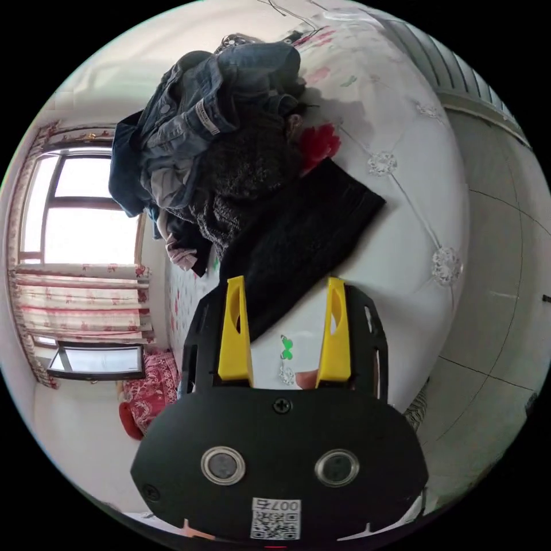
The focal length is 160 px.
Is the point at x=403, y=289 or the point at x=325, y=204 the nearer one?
point at x=403, y=289

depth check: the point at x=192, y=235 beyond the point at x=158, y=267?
nope

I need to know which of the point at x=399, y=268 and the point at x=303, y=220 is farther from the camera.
point at x=303, y=220

